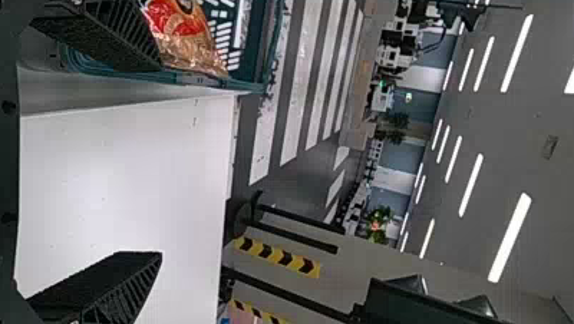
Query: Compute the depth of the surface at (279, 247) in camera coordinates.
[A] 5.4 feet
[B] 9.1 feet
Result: [B]
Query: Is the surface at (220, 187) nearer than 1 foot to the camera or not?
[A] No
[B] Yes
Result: [A]
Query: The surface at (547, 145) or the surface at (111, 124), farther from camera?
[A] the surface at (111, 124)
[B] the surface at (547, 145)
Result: [B]
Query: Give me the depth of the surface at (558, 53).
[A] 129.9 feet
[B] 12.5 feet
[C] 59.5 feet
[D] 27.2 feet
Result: [B]
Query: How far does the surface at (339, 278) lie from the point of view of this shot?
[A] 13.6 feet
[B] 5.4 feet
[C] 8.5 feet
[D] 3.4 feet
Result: [C]
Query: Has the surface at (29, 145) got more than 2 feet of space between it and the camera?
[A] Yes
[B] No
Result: [B]
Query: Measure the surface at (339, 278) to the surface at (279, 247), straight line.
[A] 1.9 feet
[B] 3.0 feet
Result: [A]
